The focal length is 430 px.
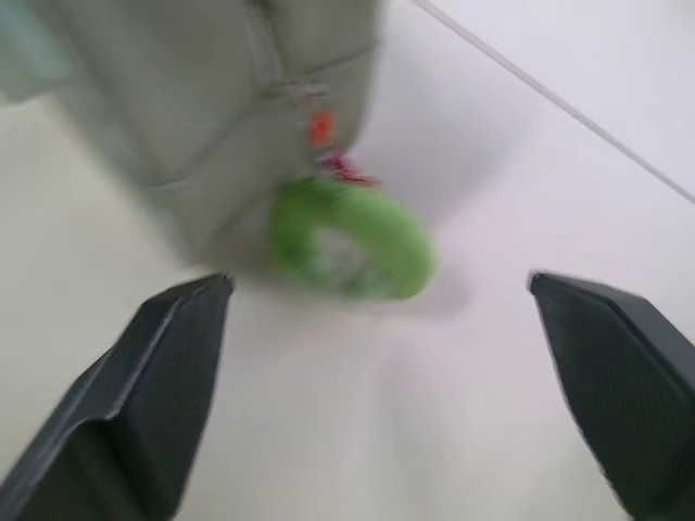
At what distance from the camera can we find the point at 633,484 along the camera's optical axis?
6.7cm

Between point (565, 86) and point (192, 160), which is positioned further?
point (565, 86)

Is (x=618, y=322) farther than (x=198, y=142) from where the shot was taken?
No

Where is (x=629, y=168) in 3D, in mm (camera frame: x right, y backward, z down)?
(159, -234, -50)

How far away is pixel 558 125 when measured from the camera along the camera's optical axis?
0.796 ft

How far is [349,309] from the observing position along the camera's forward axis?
176 millimetres

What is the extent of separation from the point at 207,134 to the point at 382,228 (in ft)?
0.194

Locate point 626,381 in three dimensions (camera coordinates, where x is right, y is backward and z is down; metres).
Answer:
(0.045, -0.068, 0.020)

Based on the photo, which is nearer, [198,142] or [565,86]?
[198,142]

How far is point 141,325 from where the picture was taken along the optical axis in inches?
2.74

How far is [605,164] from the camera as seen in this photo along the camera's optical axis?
234 mm

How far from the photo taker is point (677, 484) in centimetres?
6.3

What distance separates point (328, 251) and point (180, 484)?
0.103 meters

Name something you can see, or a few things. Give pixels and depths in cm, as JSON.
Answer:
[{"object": "keychain", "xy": [350, 249], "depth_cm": 15.5}]

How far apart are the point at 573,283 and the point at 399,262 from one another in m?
0.069

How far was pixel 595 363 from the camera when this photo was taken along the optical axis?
0.248 ft

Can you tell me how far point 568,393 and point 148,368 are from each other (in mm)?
78

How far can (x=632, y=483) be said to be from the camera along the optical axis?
2.65 inches
